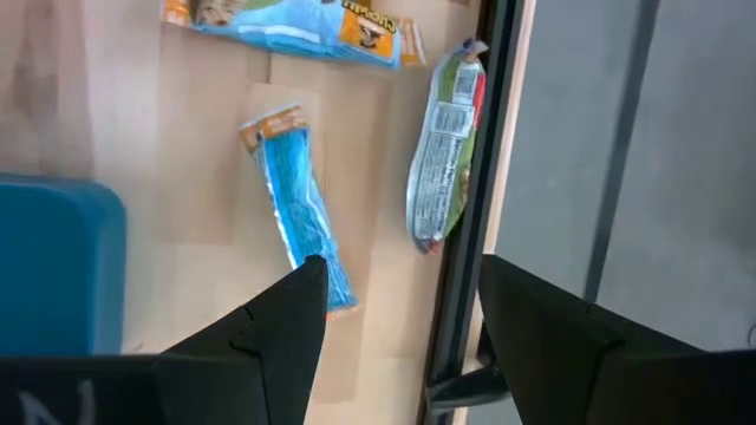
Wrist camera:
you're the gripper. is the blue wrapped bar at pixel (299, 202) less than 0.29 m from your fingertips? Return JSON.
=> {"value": true}
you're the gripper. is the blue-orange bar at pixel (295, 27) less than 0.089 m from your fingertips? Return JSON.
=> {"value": false}
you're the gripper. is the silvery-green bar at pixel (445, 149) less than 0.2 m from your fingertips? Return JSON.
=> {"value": true}
